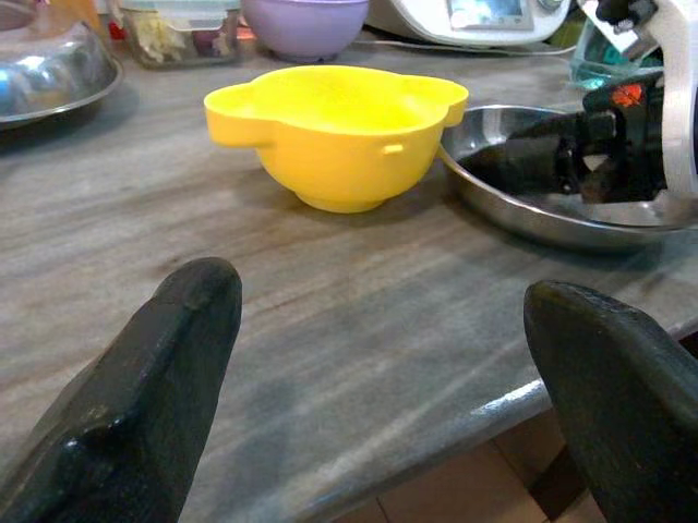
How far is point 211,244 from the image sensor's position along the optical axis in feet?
0.71

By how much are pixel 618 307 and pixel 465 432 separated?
91 millimetres

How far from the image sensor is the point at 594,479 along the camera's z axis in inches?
2.95

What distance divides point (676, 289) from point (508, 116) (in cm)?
15.7

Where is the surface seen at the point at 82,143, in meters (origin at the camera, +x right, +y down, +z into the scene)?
(-0.179, -0.077, 0.291)

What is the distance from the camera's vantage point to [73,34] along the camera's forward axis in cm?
30.3

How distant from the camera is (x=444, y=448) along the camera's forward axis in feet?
0.49

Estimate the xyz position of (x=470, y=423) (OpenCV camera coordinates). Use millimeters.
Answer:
(42, 57, 154)

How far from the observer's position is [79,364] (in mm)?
158

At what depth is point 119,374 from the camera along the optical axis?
0.198 ft

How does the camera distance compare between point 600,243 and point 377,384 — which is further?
point 600,243

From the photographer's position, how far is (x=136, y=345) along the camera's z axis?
0.212ft

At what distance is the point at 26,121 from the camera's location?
0.26m

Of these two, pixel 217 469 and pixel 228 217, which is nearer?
pixel 217 469

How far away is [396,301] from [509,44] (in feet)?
1.60

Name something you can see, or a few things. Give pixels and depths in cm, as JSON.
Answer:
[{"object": "yellow bowl", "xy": [337, 131], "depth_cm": 19.4}]

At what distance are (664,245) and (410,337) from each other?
6.74 inches

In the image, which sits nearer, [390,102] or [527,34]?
[390,102]
